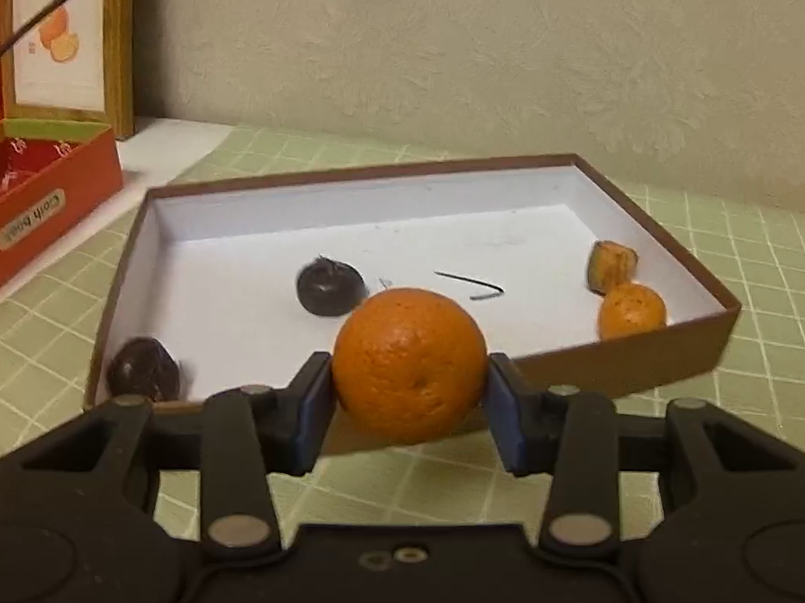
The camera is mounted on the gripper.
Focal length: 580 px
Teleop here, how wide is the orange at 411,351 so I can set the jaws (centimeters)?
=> 4 cm
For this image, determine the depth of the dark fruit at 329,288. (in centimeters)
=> 33 cm
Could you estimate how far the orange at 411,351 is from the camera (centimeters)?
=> 13 cm
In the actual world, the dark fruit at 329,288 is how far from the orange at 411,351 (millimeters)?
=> 204 mm
